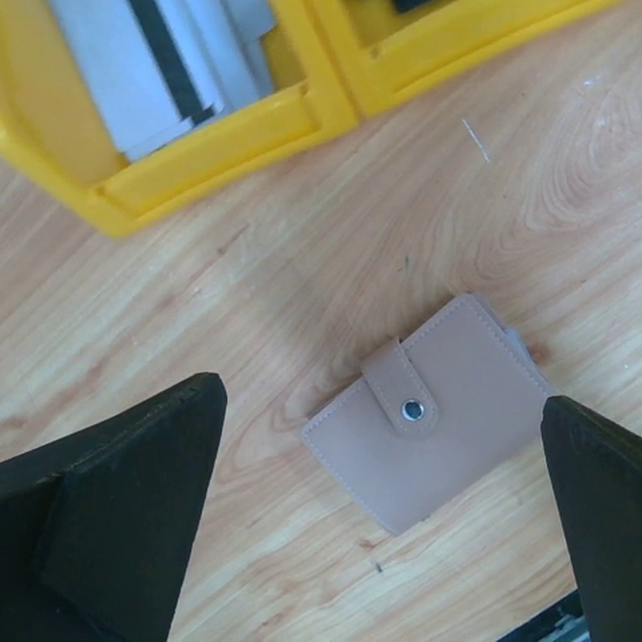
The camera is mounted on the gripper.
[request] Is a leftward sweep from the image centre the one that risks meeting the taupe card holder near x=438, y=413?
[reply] no
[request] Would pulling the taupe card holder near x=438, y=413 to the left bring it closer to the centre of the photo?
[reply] yes
